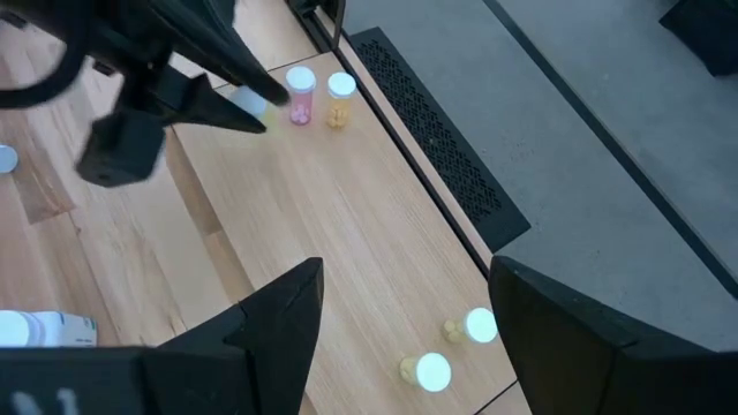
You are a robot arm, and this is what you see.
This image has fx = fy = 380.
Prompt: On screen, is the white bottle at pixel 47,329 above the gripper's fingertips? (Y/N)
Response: N.

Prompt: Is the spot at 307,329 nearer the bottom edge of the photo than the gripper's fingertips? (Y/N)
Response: Y.

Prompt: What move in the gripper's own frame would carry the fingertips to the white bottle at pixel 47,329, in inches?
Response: 9.9 in to the left; 4.8 in down; 5.1 in forward.

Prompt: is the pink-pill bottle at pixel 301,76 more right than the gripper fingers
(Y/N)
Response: N.

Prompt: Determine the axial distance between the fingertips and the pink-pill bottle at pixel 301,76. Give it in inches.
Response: 10.8 in.

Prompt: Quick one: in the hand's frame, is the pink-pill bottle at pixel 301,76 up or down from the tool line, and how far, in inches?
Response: 2.0 in up.

